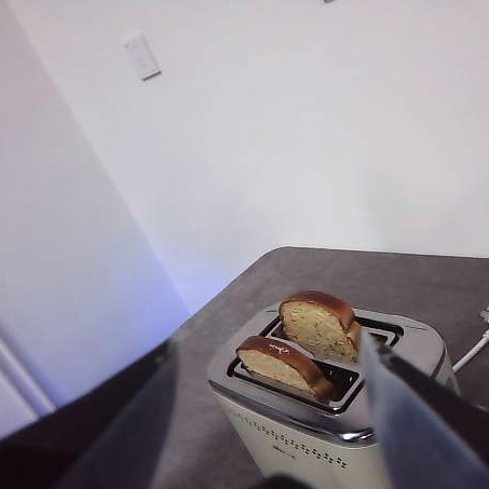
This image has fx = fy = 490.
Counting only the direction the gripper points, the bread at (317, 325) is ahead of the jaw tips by 33.8 cm.
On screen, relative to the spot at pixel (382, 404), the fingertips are higher.
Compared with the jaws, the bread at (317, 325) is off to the right.
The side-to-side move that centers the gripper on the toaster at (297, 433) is 2.2 cm to the right.
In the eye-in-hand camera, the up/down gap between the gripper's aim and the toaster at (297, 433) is 23.4 cm down.
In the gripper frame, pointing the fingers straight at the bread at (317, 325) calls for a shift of 4.8 cm to the right and 18.1 cm down.
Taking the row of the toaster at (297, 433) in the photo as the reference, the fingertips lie above it.
